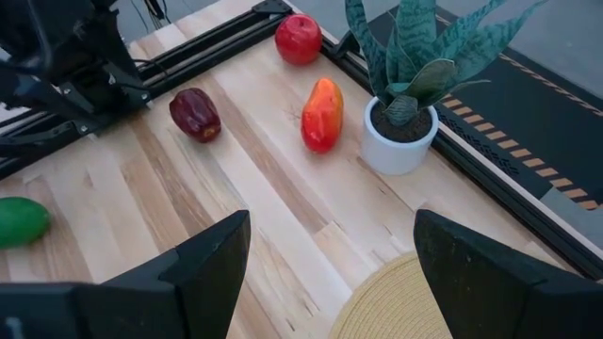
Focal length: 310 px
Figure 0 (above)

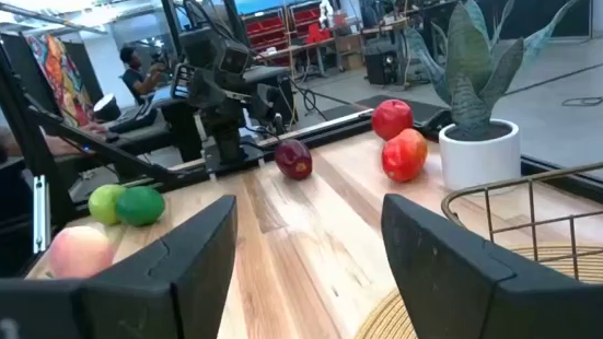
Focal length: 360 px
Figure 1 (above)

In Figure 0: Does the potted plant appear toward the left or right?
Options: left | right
right

